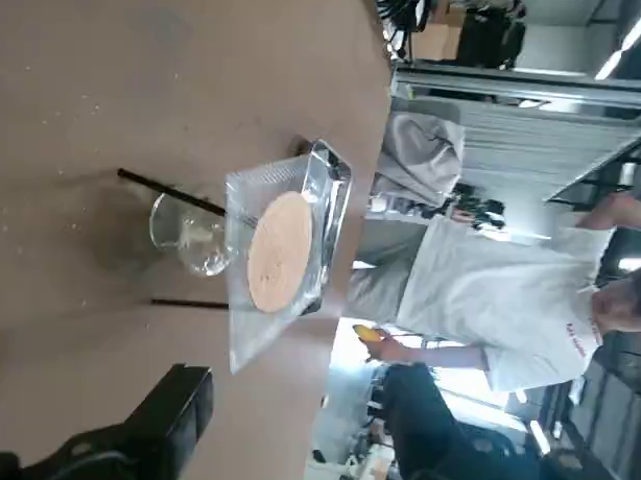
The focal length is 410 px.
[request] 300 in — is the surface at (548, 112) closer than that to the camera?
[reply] Yes
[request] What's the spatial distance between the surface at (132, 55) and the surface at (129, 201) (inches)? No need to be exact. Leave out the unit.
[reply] 4
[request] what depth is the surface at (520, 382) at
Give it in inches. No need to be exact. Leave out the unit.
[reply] 47
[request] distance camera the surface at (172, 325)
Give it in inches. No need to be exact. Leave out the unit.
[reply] 15
